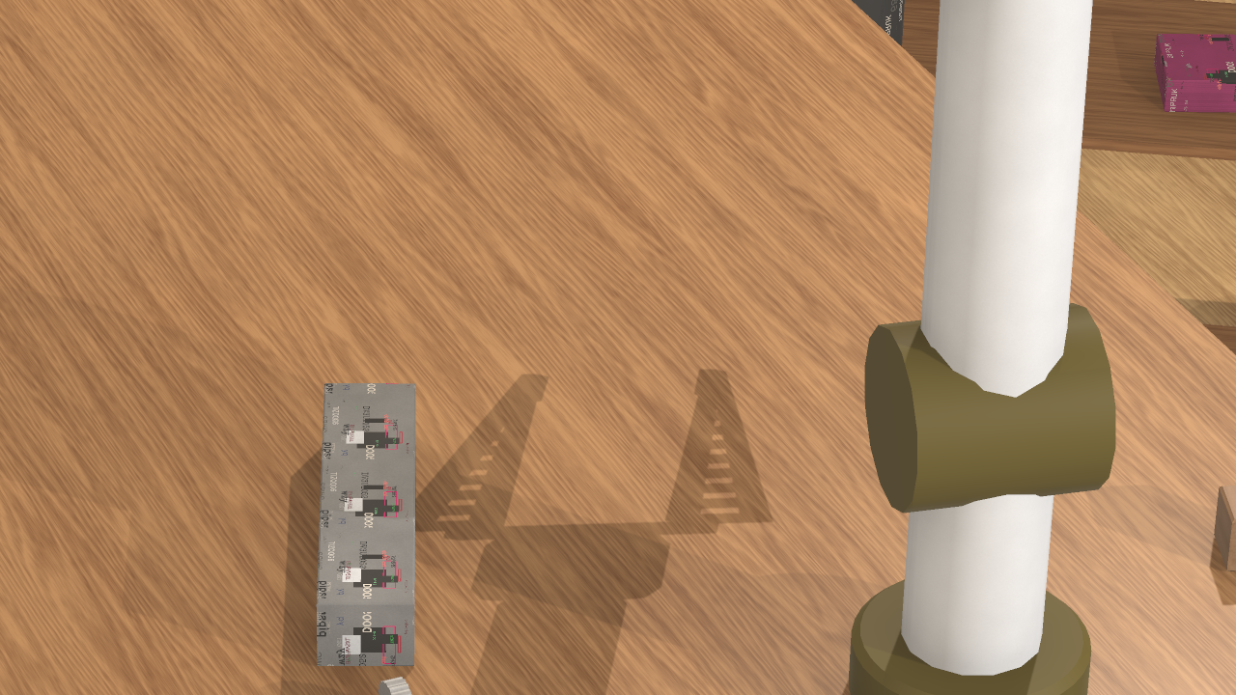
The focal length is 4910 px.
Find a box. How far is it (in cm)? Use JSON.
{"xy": [367, 526], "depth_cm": 235.7}
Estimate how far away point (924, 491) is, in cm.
219.5
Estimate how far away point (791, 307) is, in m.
2.601
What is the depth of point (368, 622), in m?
2.309
